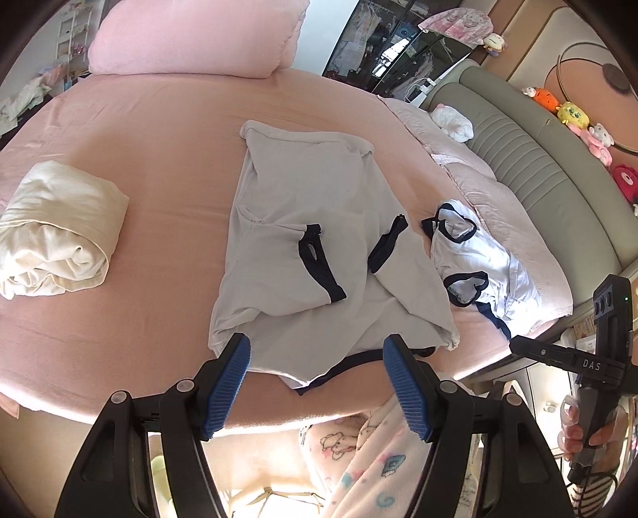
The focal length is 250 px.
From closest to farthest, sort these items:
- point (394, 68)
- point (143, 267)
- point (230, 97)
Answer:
1. point (143, 267)
2. point (230, 97)
3. point (394, 68)

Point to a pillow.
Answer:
(195, 36)

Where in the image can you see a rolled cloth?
(55, 238)

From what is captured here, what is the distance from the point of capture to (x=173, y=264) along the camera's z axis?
9.19 inches

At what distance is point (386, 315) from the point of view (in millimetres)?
280

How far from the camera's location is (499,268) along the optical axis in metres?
0.417

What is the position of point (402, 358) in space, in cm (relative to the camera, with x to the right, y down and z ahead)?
(3.4, 3.4, 8.8)

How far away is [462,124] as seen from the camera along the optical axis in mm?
916

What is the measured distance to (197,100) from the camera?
0.459 metres

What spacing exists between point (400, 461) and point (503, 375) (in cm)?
84.5

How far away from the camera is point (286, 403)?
0.203 meters

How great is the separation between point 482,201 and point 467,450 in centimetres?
88.4

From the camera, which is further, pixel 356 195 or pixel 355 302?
pixel 356 195

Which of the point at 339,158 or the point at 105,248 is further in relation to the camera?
the point at 339,158

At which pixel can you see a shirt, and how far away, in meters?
(319, 247), 0.296 meters

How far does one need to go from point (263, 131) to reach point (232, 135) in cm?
6.2

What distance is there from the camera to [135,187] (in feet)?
0.868

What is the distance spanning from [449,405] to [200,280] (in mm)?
242

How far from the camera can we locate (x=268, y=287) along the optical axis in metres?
0.235

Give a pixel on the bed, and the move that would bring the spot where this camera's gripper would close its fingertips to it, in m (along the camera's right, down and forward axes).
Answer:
[159,132], offset (-0.303, -0.308, 0.216)

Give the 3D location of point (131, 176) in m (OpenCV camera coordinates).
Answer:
(-0.276, -0.145, 0.270)
